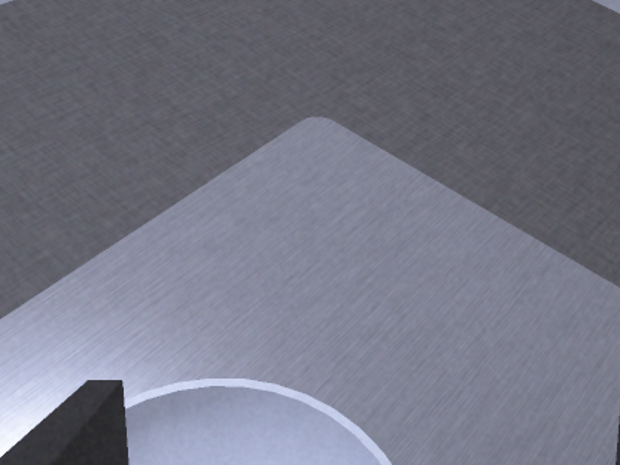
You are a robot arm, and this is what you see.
- Estimate the camera's range to point (x=175, y=212).
- The camera is 335 millimetres from point (x=175, y=212).
- Depth estimate for point (x=271, y=327), please.
- Close to 294 millimetres.
- What's the distance to point (x=207, y=191) from the camera position?
- I'd estimate 345 millimetres.
- Which has the larger distance to the camera, point (x=109, y=24) or point (x=456, y=184)?
- It would be point (x=109, y=24).
